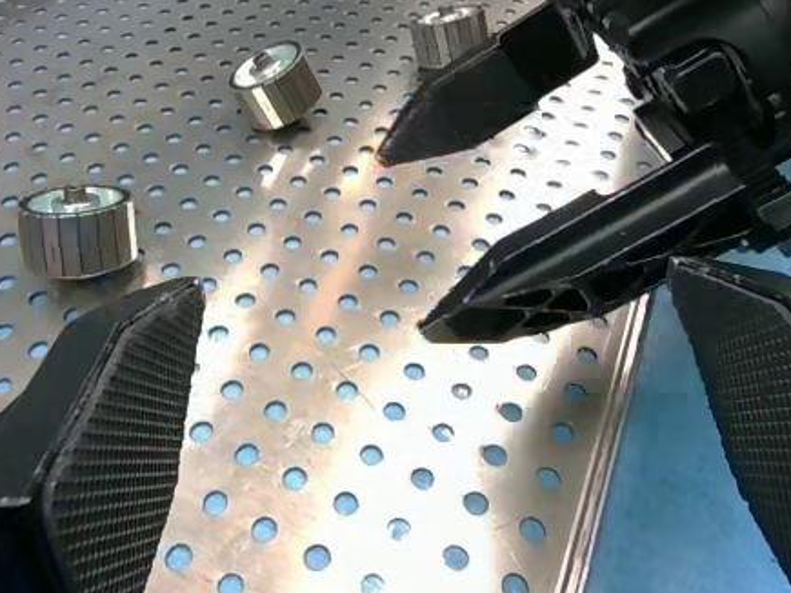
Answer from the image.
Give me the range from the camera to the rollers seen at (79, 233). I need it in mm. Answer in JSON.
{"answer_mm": 224}

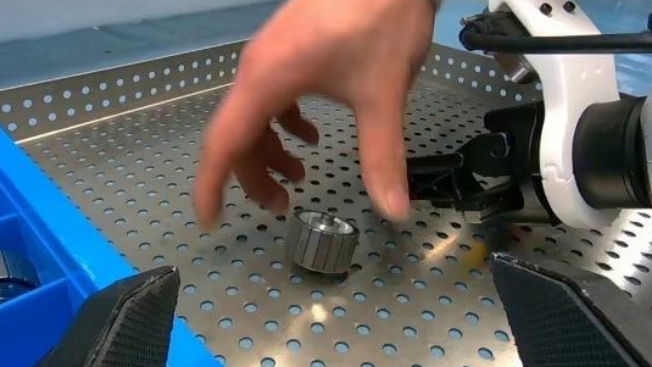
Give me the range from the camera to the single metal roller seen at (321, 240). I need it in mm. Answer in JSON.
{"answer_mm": 251}

